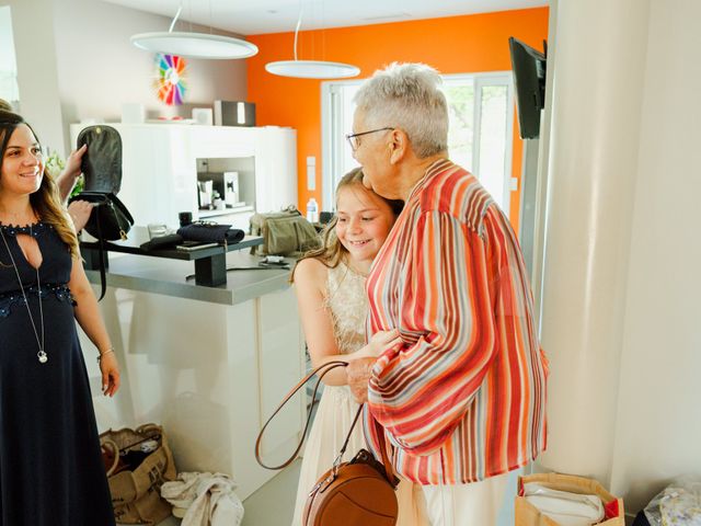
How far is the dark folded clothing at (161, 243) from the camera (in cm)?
224.8
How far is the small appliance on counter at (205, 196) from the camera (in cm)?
620.7
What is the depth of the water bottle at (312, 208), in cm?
628.5
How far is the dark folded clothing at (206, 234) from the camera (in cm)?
231.4
